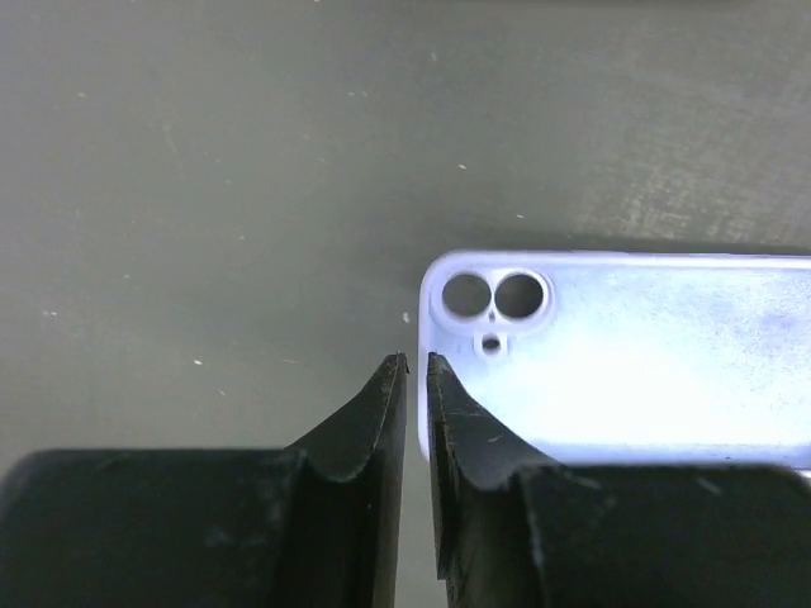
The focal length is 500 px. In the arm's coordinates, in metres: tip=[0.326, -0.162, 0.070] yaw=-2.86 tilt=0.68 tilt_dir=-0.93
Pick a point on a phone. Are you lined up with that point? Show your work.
Phone: at (610, 357)
Where the gripper would land, going straight down: (452, 323)
Error right in the picture ≈ 0.060 m
Error up in the picture ≈ -0.009 m
Picture right, in the arm's axes = (cos(yaw), sin(yaw)) = (cos(-2.86), sin(-2.86)) = (-0.961, -0.278)
Picture up, in the arm's axes = (-sin(yaw), cos(yaw)) = (0.278, -0.961)
Move = error right × picture right + error up × picture up = 0.060 × (-0.961, -0.278) + (-0.009) × (0.278, -0.961) = (-0.060, -0.008) m
Target = tip + move = (0.326, -0.162) + (-0.060, -0.008) = (0.266, -0.170) m
Distance to move = √((-0.060)² + (-0.008)²) = 0.061 m
Lined up (within 0.02 m)? 0.061 ≥ 0.02, so no
